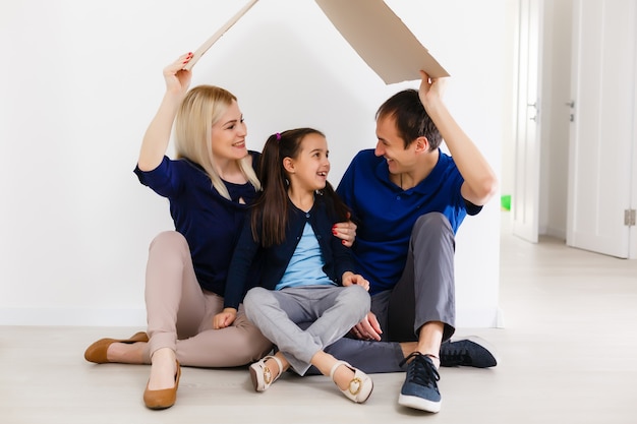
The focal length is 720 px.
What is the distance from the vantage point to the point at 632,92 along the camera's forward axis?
414cm

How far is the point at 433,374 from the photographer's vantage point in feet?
5.32

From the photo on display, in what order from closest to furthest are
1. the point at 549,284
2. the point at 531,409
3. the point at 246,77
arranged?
the point at 531,409 → the point at 246,77 → the point at 549,284

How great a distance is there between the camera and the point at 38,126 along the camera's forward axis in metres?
2.35

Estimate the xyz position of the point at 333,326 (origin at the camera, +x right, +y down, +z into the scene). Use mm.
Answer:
(36, 277, 1733)

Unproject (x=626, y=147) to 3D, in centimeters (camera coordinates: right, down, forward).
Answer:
(178, -37, 416)

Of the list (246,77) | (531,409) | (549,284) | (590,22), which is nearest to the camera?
(531,409)

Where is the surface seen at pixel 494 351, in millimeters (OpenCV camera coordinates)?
(467, 371, 1913)

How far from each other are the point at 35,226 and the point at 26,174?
0.17 meters

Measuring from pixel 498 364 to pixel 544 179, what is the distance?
12.8 feet

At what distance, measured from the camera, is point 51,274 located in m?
2.38

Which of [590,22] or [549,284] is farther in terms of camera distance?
[590,22]

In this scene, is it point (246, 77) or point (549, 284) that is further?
point (549, 284)

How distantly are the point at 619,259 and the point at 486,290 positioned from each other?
6.84ft

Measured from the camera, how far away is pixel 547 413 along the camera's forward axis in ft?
5.01

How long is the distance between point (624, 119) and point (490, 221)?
2.27 meters

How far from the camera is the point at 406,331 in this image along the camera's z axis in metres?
1.92

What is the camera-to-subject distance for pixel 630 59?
4.13 metres

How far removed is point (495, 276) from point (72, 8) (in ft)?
5.33

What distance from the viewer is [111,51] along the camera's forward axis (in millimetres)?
2326

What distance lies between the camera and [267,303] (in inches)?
69.5

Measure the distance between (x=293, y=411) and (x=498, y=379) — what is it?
0.55 m

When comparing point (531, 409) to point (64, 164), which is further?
point (64, 164)
